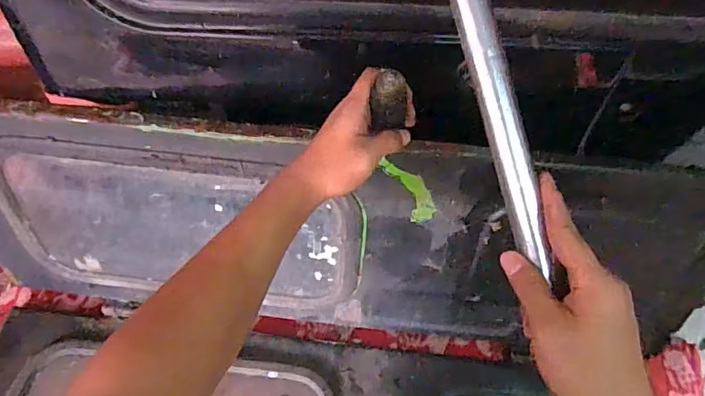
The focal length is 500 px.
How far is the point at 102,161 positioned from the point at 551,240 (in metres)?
0.50

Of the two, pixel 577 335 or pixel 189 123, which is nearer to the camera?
pixel 577 335

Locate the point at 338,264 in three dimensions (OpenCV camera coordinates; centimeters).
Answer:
(-1.9, 8.9, 67.8)

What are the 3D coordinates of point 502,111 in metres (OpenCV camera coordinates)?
(0.102, -0.059, 0.334)

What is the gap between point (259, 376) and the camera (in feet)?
2.44

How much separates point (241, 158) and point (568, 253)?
369 millimetres

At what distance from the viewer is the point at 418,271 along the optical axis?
2.247 ft

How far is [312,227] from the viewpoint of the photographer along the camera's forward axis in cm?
63.4

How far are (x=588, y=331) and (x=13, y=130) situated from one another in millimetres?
608

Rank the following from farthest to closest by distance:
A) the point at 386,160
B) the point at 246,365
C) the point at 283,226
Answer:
the point at 246,365, the point at 386,160, the point at 283,226

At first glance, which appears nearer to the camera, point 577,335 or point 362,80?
point 577,335

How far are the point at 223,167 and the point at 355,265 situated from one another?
0.22 metres

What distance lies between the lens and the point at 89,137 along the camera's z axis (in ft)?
1.86

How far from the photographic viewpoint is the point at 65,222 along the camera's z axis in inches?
26.90

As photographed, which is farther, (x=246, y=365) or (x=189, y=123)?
(x=246, y=365)

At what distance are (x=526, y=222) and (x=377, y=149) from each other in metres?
0.14

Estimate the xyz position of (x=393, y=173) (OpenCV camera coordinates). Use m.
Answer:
(0.046, -0.028, 0.555)

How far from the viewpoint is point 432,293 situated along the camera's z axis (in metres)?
0.72

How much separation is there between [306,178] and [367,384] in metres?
0.44

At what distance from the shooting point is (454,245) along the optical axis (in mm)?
637

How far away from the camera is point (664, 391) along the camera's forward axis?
0.75m

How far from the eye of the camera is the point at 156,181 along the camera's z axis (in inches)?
23.89

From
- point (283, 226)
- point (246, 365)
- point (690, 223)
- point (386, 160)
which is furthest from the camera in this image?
point (246, 365)
